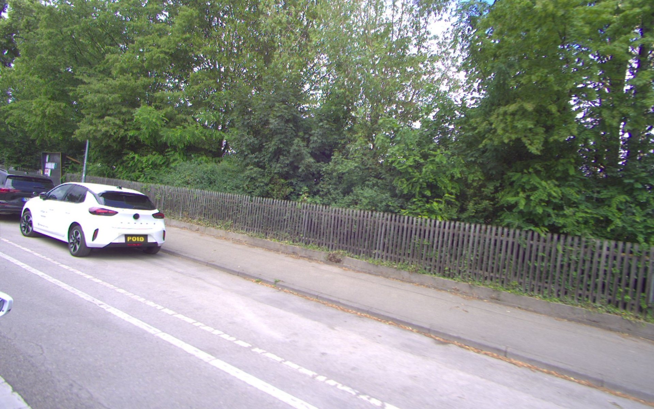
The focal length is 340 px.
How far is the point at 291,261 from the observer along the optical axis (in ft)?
28.6

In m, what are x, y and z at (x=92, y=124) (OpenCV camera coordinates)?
(-10.42, -3.80, 14.86)

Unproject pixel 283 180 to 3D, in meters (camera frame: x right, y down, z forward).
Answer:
(-1.41, -1.01, 10.48)

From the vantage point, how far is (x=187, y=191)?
488 inches

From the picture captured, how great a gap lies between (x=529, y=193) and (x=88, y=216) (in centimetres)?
879

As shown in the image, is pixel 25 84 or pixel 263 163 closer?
pixel 263 163

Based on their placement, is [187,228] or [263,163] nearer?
[263,163]

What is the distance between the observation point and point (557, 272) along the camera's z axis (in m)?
6.40

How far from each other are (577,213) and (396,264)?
12.1 feet

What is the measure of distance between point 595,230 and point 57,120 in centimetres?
2120

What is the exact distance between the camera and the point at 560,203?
6.54 m

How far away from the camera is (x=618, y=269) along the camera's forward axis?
19.4 ft

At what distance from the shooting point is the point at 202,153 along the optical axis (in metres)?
15.2

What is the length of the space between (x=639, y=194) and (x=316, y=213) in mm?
6779

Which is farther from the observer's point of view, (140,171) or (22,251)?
(140,171)

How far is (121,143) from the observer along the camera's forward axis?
15510 millimetres

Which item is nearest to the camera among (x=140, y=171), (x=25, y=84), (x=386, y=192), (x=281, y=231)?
(x=386, y=192)

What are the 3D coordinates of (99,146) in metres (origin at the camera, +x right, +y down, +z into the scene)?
(-10.11, -2.87, 14.85)

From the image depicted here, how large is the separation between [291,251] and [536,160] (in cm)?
642

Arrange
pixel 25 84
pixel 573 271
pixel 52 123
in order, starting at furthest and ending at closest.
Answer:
pixel 25 84 > pixel 52 123 > pixel 573 271

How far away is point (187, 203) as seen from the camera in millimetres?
12345

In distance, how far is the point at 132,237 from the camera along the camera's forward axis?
23.2 feet

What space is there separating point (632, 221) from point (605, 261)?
0.87 meters
